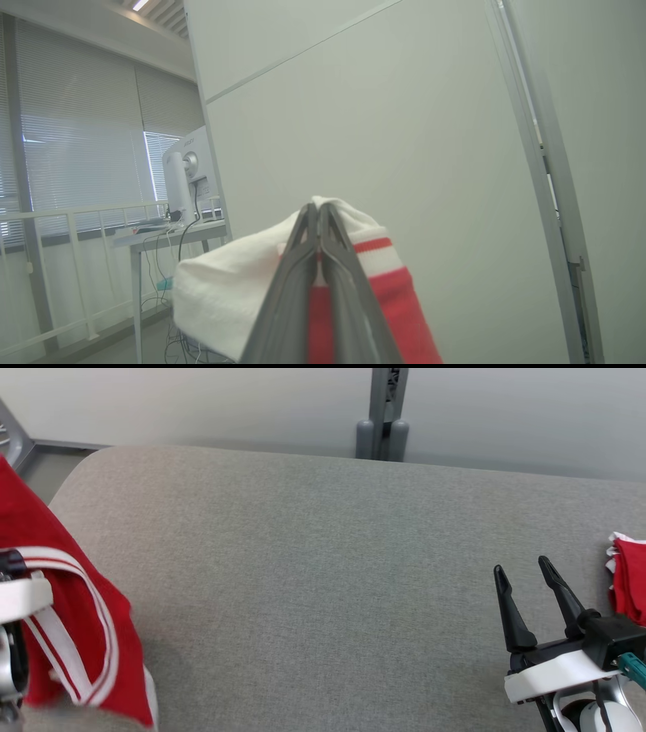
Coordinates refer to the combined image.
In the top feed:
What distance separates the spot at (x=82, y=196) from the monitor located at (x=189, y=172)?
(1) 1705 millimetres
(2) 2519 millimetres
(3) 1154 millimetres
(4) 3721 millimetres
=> 1
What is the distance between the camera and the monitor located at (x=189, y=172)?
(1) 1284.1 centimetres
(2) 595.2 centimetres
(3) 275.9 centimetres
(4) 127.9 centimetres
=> 4
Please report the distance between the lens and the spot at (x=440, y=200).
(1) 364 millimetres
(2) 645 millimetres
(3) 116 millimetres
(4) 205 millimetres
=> 2
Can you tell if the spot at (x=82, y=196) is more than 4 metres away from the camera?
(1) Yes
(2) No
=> 2
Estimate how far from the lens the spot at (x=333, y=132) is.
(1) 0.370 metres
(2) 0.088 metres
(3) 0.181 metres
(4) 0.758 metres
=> 4
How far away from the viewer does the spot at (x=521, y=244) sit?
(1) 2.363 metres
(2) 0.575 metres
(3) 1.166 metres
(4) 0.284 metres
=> 2
